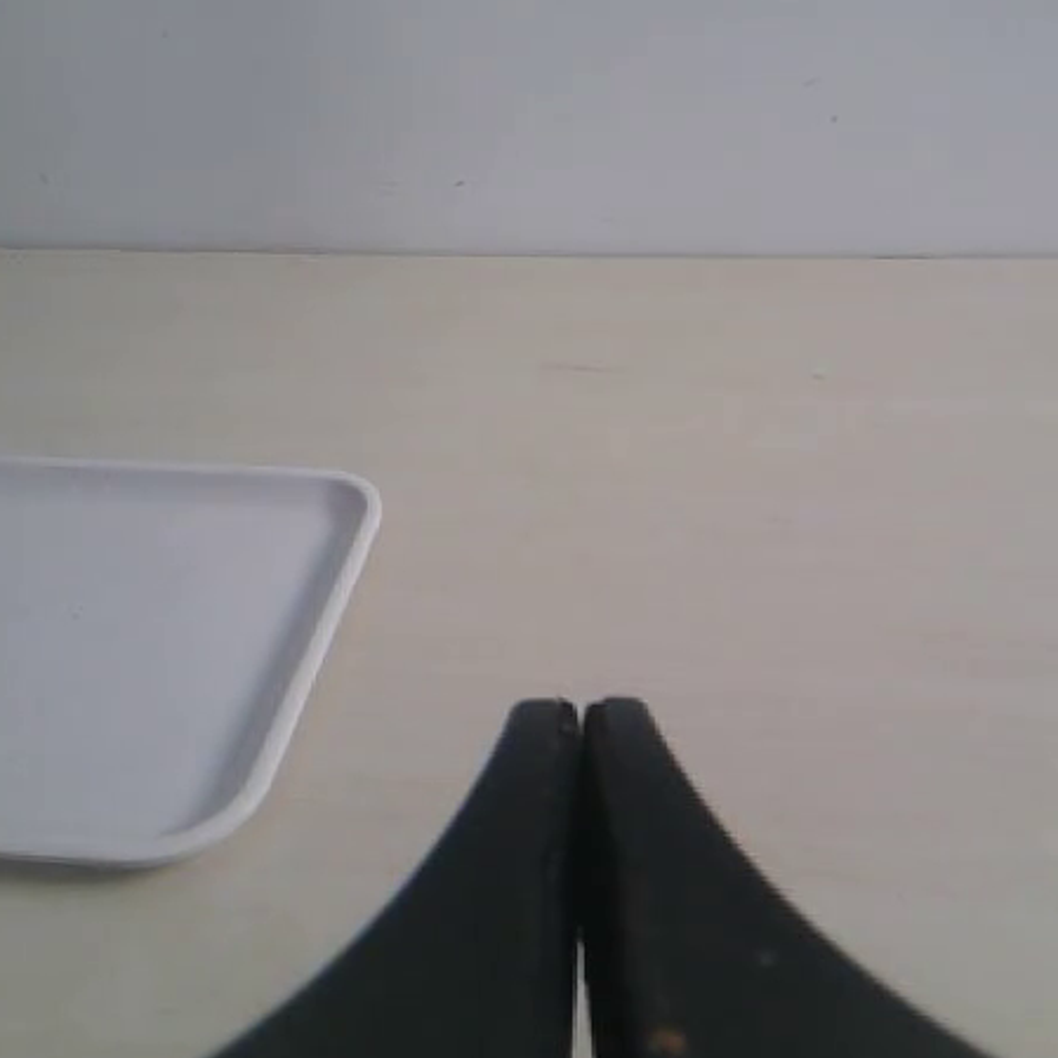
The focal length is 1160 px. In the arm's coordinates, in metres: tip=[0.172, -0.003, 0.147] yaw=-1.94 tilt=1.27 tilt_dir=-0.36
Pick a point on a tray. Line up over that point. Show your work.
Tray: at (53, 653)
Going straight down, the gripper lands: below the image
Offset right in the image ≈ -0.178 m
Offset up in the image ≈ 0.200 m
Image right, in the arm's axes = (cos(yaw), sin(yaw)) = (cos(-1.94), sin(-1.94)) = (-0.361, -0.933)
Image up, in the arm's axes = (-sin(yaw), cos(yaw)) = (0.933, -0.361)
Move = offset right × image right + offset up × image up = -0.178 × (-0.361, -0.933) + 0.200 × (0.933, -0.361) = (0.251, 0.094) m
Target = tip + move = (0.172, -0.003) + (0.251, 0.094) = (0.423, 0.091) m
Distance to move = √(0.251² + 0.094²) = 0.268 m
Lined up already (within 0.02 m)? 0.268 ≥ 0.02, so no
